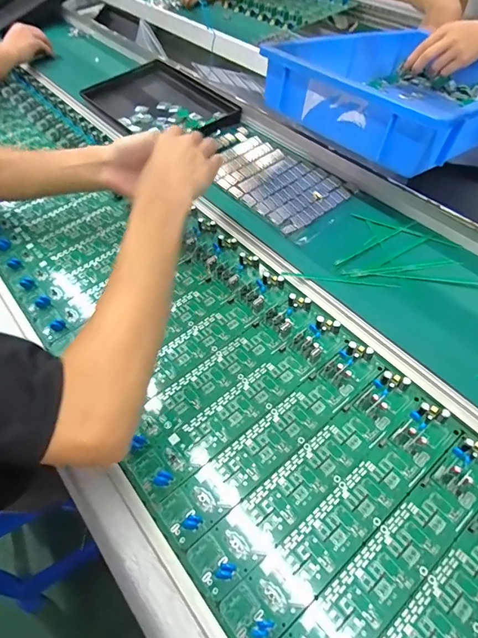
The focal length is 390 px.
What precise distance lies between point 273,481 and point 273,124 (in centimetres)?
61.2

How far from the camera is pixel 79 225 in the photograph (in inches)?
24.17

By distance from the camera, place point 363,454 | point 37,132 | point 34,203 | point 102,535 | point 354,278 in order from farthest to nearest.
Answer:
point 37,132, point 34,203, point 354,278, point 363,454, point 102,535

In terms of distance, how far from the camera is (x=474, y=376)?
0.418 metres

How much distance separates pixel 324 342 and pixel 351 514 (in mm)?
183

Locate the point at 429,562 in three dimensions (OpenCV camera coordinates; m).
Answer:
(0.161, 0.206, 0.332)

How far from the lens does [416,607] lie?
0.315 metres

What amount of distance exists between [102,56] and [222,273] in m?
0.783

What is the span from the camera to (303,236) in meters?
0.554

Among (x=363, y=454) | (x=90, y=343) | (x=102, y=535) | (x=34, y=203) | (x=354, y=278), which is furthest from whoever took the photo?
(x=34, y=203)

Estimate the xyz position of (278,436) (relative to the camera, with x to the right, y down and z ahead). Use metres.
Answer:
(0.041, 0.121, 0.402)

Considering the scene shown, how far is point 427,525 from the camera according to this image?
1.141 feet

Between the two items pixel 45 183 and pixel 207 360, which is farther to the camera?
pixel 45 183

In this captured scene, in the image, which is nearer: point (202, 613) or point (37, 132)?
point (202, 613)

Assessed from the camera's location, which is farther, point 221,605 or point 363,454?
point 363,454

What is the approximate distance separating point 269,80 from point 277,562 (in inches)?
23.22

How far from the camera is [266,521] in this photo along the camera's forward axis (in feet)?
1.173

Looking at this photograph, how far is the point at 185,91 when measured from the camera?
800 millimetres

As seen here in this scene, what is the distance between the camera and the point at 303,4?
1.110m

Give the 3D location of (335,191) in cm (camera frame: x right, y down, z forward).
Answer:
(14.8, -19.4, 59.9)

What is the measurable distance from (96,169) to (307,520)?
471 mm

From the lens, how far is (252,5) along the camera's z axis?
3.578 ft

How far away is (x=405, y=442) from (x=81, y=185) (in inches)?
19.56
